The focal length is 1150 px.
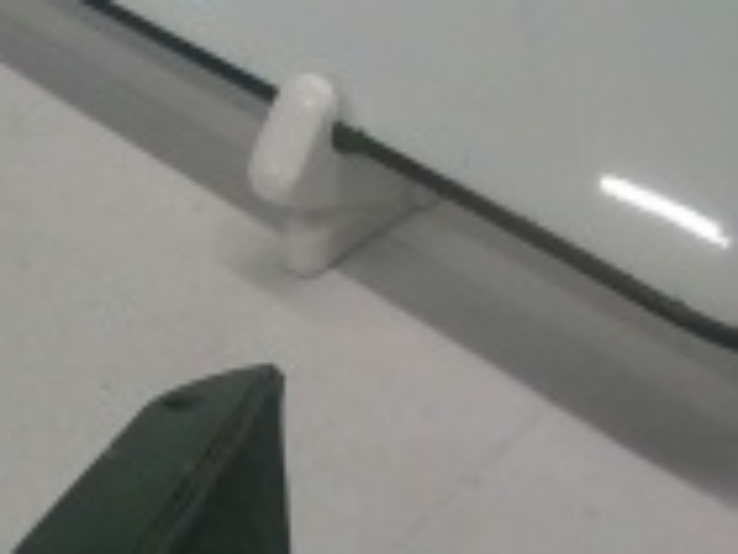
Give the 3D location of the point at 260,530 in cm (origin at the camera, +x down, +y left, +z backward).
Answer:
(2.1, 0.8, -9.4)

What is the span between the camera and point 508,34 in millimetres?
182

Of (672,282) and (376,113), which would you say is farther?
(376,113)

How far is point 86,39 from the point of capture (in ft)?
0.958

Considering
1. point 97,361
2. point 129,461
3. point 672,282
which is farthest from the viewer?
point 97,361

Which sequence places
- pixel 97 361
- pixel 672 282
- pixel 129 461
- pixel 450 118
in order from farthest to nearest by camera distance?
pixel 97 361 → pixel 450 118 → pixel 672 282 → pixel 129 461

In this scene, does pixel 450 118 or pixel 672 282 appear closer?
pixel 672 282

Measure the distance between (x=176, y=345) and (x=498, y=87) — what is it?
0.074m

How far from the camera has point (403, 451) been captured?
0.606ft

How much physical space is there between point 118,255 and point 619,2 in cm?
11.1

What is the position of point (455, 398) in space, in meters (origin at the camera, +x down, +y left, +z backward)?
(0.020, -0.015, -0.191)

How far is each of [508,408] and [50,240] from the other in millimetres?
102

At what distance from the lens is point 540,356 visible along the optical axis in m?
0.196

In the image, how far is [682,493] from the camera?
0.170 metres

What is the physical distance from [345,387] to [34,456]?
52mm

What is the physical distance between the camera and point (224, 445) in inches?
3.46

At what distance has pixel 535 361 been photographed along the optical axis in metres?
0.195

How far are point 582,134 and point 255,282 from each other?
0.243 ft

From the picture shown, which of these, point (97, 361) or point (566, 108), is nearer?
point (566, 108)

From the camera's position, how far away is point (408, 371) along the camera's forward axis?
0.648 feet

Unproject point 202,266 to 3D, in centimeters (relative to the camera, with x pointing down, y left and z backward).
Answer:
(-0.2, 3.0, -22.5)

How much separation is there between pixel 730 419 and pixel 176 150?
0.435 feet

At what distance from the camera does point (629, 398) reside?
0.185 metres
